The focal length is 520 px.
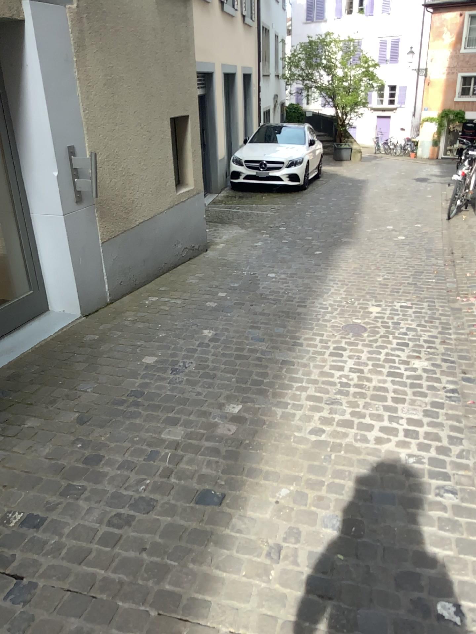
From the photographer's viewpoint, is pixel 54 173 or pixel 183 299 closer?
pixel 54 173

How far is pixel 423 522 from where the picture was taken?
6.84 ft

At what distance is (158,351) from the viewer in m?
3.59

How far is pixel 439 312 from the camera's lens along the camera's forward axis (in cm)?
422

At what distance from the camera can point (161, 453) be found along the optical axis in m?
2.52

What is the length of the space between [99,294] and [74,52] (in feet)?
5.94

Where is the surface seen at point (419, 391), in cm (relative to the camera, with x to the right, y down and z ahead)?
(106, 47, 306)

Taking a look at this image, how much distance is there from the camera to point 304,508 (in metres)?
2.16

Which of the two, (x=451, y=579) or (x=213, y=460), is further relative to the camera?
(x=213, y=460)

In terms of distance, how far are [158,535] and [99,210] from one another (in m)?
2.85

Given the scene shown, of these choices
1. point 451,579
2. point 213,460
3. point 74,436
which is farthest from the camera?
point 74,436

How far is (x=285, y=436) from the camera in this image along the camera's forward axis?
2656 millimetres

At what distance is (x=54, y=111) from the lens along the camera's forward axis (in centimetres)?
355

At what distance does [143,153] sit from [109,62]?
2.83 feet

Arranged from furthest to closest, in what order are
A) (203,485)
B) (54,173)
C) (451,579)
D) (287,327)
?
(287,327) > (54,173) > (203,485) > (451,579)

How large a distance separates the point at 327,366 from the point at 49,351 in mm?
1875

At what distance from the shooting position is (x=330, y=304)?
14.5 ft

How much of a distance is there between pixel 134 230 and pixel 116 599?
3475 mm

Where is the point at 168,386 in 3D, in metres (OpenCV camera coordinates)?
(-0.41, 0.46, 3.15)

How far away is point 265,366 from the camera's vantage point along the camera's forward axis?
3391 millimetres

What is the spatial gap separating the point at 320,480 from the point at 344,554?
419 millimetres

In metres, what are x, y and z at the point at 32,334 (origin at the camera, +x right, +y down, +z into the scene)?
(-1.49, 0.18, 3.82)
